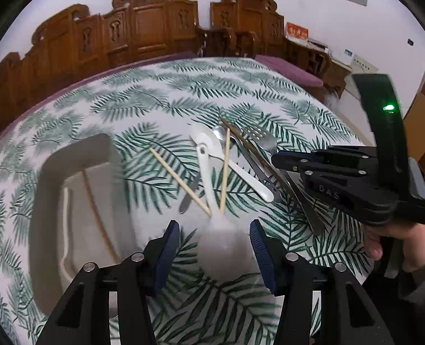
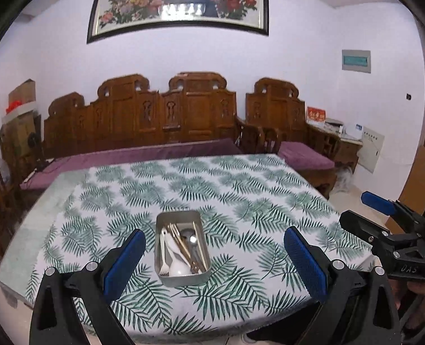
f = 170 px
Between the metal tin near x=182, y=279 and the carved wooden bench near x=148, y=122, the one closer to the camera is the metal tin.
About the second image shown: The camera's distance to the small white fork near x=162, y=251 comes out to 39.6 cm.
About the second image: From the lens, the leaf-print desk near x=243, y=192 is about 66.2 cm away.
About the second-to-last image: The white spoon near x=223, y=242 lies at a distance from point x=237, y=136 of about 16.7 cm.
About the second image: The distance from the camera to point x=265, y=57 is 140.1 cm.
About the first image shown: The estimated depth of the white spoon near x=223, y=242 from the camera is 16.2 cm.
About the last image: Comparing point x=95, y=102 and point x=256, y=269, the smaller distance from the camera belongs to point x=256, y=269.
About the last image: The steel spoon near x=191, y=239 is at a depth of 43.4 cm.
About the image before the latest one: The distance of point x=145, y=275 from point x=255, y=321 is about 13.2 cm.
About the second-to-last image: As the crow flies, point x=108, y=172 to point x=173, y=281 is 16.9 cm.
